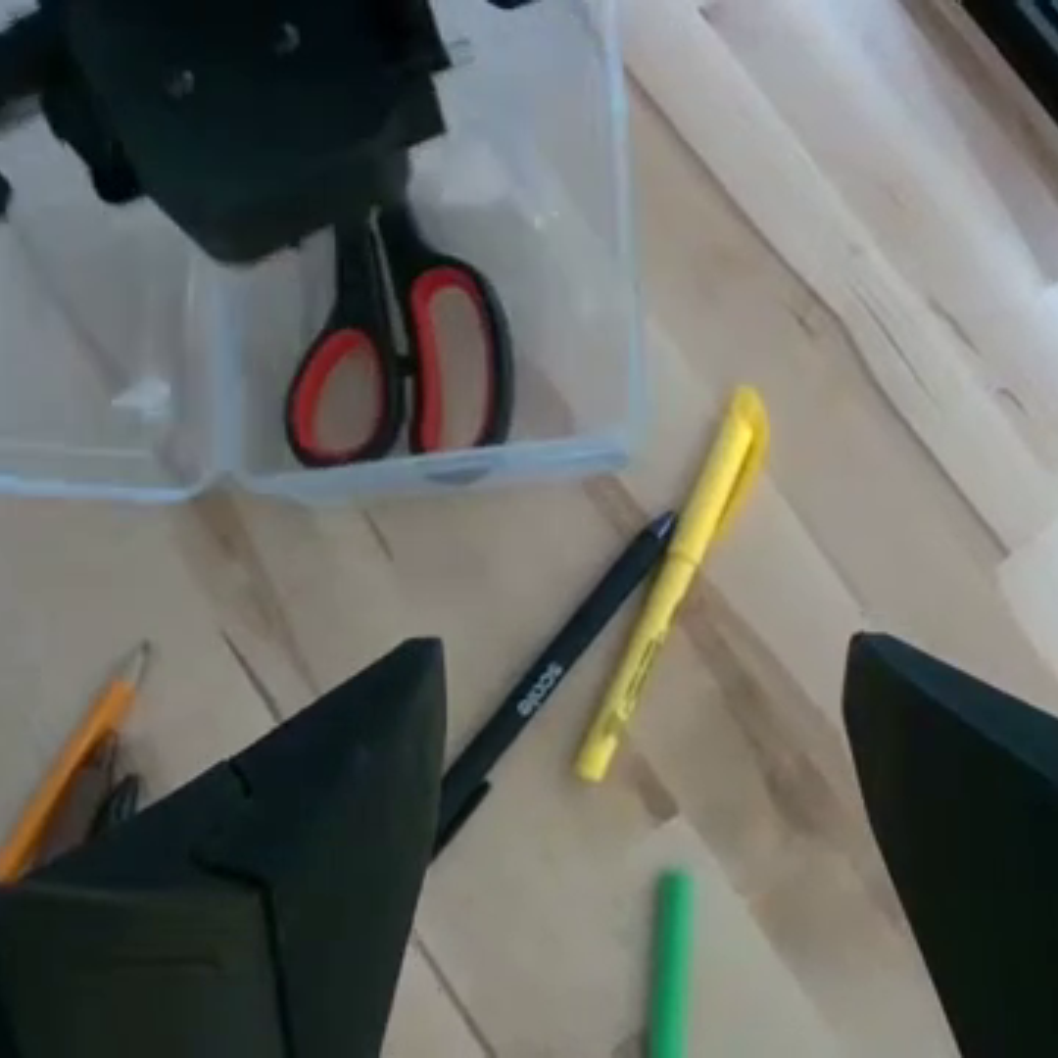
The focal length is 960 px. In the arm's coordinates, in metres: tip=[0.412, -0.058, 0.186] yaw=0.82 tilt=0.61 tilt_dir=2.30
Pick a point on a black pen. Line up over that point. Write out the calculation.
Black pen: pixel (545, 686)
Going straight down, the gripper lands at: (568, 740)
Error right in the image ≈ -0.007 m
Error up in the image ≈ 0.017 m
Image right, in the arm's axes = (cos(yaw), sin(yaw)) = (cos(0.82), sin(0.82)) = (0.682, 0.731)
Image up, in the arm's axes = (-sin(yaw), cos(yaw)) = (-0.731, 0.682)
Move = error right × image right + error up × image up = -0.007 × (0.682, 0.731) + 0.017 × (-0.731, 0.682) = (-0.017, 0.006) m
Target = tip + move = (0.412, -0.058) + (-0.017, 0.006) = (0.395, -0.052) m
Distance to move = √((-0.017)² + 0.006²) = 0.018 m
Lined up already (within 0.02 m)? 0.018 < 0.02, so yes
